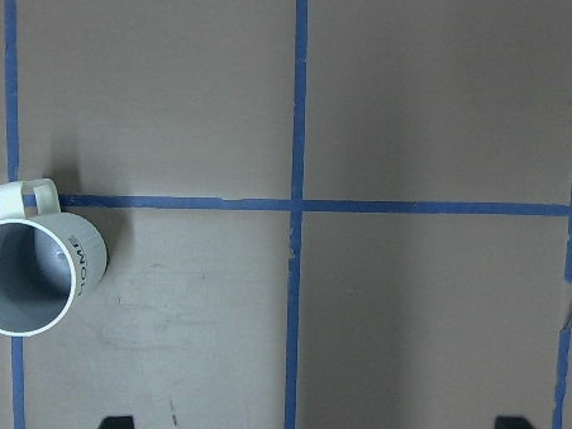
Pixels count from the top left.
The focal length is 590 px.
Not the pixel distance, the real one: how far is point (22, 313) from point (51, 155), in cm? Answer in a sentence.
Between point (22, 313) and point (51, 155), the distance is 13.3 centimeters.
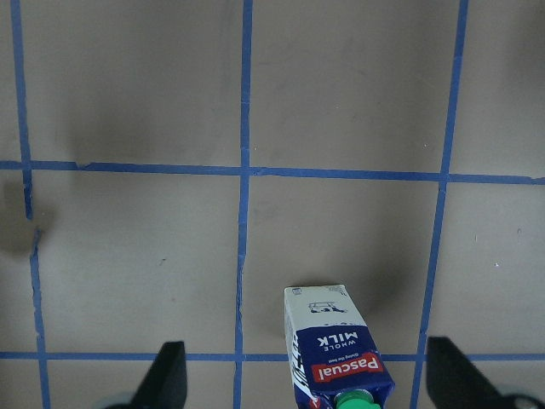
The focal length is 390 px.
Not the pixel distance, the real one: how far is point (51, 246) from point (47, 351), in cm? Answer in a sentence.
Between point (51, 246) and point (47, 351), the distance is 13.8 centimeters.
